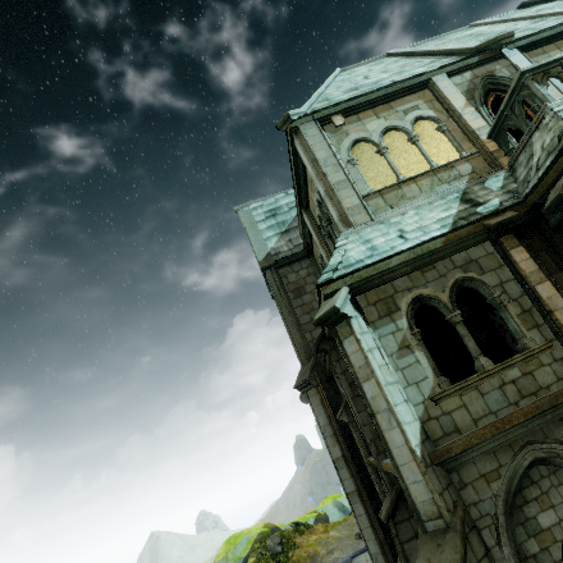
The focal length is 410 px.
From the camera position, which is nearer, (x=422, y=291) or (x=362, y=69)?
(x=422, y=291)

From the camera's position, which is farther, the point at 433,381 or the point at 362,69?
the point at 362,69

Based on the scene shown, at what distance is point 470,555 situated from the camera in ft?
21.2

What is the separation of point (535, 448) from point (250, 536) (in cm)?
3186

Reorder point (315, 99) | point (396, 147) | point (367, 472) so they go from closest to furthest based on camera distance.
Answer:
point (315, 99) → point (367, 472) → point (396, 147)

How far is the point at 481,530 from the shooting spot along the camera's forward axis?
271 inches

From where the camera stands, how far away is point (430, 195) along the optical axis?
33.8 feet

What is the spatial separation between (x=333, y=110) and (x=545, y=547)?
428 inches

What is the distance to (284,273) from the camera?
1979 cm

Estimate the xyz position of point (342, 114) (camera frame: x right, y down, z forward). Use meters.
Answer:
(1.86, -5.03, 11.70)

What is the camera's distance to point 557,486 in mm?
7207

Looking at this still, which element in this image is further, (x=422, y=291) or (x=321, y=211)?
(x=321, y=211)

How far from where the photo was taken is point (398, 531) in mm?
9723

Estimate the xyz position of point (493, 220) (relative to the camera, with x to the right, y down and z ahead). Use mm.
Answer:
(4494, -1310, 8286)

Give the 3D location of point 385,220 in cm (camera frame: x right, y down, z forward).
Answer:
(262, -154, 987)

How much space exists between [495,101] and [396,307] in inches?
843

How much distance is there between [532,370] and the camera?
25.0ft

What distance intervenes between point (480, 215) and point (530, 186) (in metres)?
1.15

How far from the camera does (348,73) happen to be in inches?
668

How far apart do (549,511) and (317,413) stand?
10.6 m

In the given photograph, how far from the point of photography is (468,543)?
6.60 meters

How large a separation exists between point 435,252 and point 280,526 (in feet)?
115

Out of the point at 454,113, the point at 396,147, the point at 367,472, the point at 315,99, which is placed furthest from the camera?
the point at 396,147
